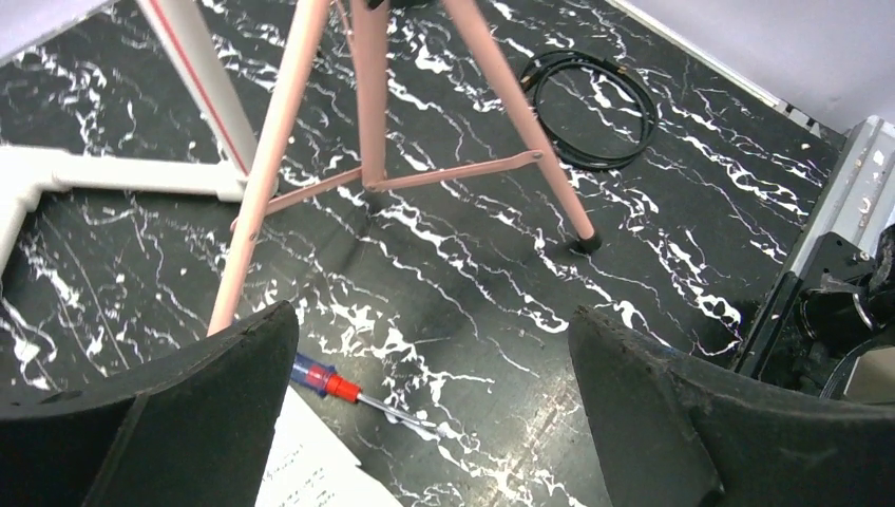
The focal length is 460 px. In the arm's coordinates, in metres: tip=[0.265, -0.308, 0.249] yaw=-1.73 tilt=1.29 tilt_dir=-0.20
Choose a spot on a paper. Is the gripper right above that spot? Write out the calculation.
Paper: at (315, 477)
Spot straight below the gripper: (398, 396)
Offset right in the image ≈ -0.060 m
Offset up in the image ≈ -0.058 m
Image right, in the arm's axes = (cos(yaw), sin(yaw)) = (cos(-1.73), sin(-1.73)) = (-0.159, -0.987)
Image up, in the arm's axes = (-sin(yaw), cos(yaw)) = (0.987, -0.159)
Move = offset right * image right + offset up * image up = -0.060 * (-0.159, -0.987) + (-0.058) * (0.987, -0.159) = (-0.048, 0.068) m
New position = tip + move = (0.265, -0.308) + (-0.048, 0.068) = (0.217, -0.240) m
Length of the move = sqrt((-0.048)^2 + 0.068^2) = 0.083 m
Lined up (within 0.02 m)? 0.083 >= 0.02, so no
